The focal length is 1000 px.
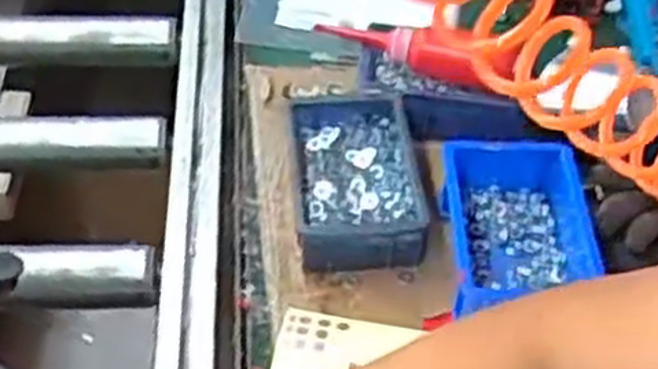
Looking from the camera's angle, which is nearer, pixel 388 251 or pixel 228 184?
pixel 388 251

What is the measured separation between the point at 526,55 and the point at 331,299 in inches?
9.06

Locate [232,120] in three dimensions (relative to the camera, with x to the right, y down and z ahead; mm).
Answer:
(-83, -56, 868)

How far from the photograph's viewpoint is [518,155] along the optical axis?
29.55 inches

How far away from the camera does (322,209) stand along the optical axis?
72.9 cm

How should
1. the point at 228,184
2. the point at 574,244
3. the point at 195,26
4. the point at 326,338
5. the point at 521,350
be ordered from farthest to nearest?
the point at 195,26 → the point at 228,184 → the point at 574,244 → the point at 326,338 → the point at 521,350

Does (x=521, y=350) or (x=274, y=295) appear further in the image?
(x=274, y=295)

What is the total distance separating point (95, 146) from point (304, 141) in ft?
0.672

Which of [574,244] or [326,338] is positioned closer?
[326,338]

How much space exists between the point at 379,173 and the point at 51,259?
257 mm

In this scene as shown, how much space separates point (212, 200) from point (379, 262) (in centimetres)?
15.6

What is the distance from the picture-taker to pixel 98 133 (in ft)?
2.867

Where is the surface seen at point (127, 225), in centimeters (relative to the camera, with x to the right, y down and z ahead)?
(-27.7, 5.6, 138.3)

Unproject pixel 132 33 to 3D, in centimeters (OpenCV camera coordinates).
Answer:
(-19.5, -15.0, 98.7)

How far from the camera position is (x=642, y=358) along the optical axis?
1.170ft

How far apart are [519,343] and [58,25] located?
0.710 m

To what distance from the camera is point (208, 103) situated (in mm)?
882

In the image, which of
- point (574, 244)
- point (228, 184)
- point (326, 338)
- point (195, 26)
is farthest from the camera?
point (195, 26)

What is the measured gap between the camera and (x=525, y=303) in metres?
0.394

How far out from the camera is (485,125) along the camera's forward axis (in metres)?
0.811

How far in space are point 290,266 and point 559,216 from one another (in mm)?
207

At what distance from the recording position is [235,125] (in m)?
0.857

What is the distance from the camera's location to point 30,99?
1.220 m
